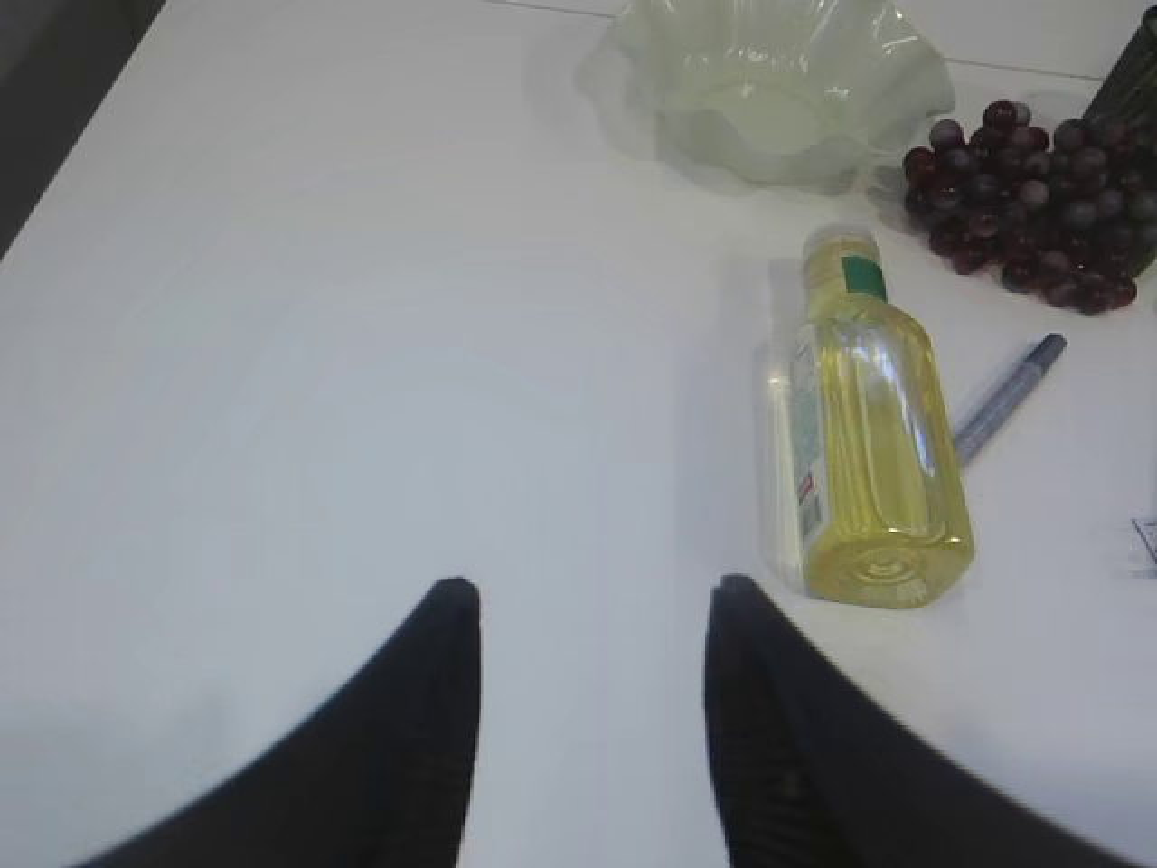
Operator: Which one is closer up, the bottle at [886, 532] or the grey pen at [969, 438]?
Robot: The bottle.
Operator: How wide is the bottle at [886, 532], so I know how far to open the claw?
Robot: About 66 mm.
